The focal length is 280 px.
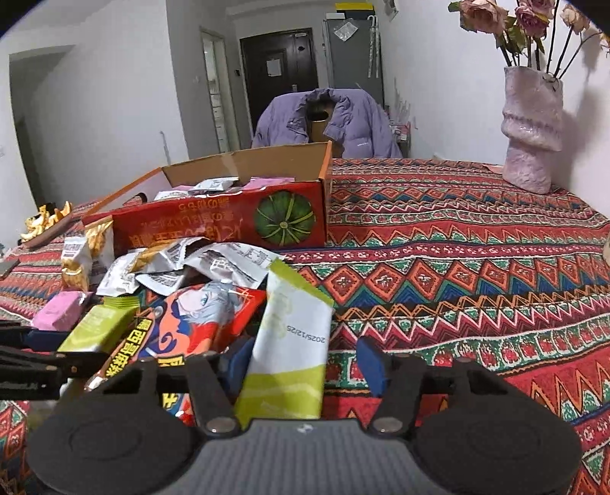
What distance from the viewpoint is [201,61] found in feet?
8.10

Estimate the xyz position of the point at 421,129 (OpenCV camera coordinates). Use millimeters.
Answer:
(683, -866, 1426)

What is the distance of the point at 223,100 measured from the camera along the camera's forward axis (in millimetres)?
3386

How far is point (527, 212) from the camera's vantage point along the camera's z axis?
316 millimetres

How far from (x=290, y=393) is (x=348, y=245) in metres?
0.19

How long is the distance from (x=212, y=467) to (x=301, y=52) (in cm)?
497.3

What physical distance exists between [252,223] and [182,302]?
0.363 feet

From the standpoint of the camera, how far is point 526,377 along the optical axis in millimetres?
133

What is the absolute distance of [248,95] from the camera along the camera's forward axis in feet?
13.02

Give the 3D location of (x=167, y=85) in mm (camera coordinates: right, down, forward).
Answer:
(-1365, -1856, 2058)

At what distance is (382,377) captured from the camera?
0.09m

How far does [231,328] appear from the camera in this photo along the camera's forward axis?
0.18m

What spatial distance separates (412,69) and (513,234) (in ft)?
5.58

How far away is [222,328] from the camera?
0.17 m

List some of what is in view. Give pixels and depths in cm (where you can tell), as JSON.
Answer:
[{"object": "purple jacket", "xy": [343, 118], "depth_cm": 102.1}, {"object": "patterned cloth", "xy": [458, 267], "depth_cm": 23.5}, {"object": "pink vase", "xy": [534, 126]}]

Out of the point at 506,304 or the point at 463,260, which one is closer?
the point at 506,304

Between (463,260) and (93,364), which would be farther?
(463,260)

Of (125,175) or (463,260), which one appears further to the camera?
(125,175)
